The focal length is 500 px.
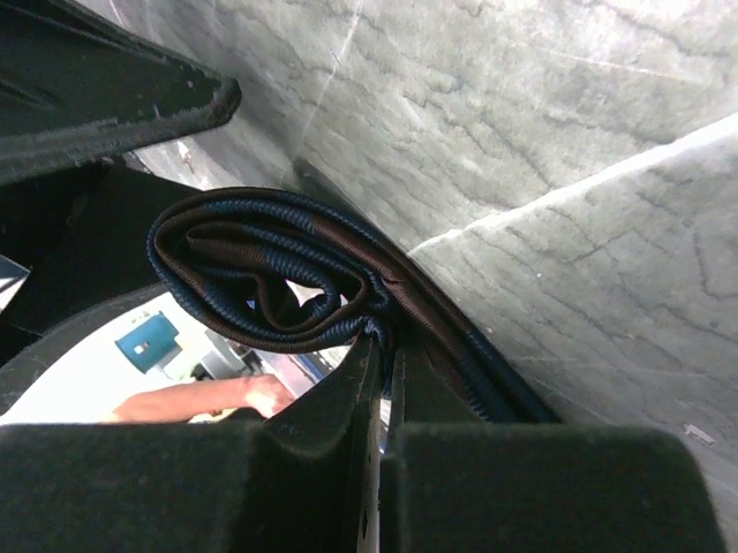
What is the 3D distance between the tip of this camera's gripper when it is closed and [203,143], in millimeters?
123

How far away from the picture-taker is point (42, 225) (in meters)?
0.186

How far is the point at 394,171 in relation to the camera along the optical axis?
10.3cm

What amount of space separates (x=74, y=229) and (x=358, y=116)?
5.56 inches

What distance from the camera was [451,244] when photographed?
0.105m

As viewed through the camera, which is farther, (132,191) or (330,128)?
(132,191)

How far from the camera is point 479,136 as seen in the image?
76 millimetres

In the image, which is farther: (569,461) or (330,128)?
(330,128)

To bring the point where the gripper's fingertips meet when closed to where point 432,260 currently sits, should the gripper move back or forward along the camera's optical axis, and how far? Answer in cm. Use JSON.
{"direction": "back", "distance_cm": 3.3}

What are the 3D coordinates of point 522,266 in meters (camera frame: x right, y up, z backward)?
(0.028, 0.002, -0.089)

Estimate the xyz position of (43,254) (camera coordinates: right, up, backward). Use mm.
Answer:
(-117, 8, -190)

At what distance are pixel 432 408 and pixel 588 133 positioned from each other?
0.050 meters

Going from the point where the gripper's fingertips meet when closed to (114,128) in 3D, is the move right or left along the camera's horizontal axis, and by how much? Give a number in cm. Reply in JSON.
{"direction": "left", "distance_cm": 6.2}

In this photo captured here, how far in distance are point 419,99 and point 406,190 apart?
0.084 feet

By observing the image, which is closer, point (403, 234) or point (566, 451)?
point (566, 451)

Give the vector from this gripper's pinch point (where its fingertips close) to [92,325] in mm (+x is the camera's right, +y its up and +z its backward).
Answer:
(-107, 0, -40)

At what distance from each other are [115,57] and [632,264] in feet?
0.386

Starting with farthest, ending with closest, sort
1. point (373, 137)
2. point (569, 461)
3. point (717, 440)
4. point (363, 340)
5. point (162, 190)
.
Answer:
point (162, 190) → point (363, 340) → point (373, 137) → point (717, 440) → point (569, 461)

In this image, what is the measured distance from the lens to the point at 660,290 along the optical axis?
6.7 cm

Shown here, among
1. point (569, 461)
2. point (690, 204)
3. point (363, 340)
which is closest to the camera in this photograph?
point (569, 461)

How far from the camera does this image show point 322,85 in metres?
0.104

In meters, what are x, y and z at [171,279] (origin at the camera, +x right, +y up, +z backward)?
(-0.052, -0.001, -0.136)

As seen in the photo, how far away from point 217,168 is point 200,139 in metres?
0.015

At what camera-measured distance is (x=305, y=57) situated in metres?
0.102

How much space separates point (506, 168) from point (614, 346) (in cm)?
3.7

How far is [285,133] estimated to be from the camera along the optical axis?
0.449ft

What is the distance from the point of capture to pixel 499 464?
0.031m
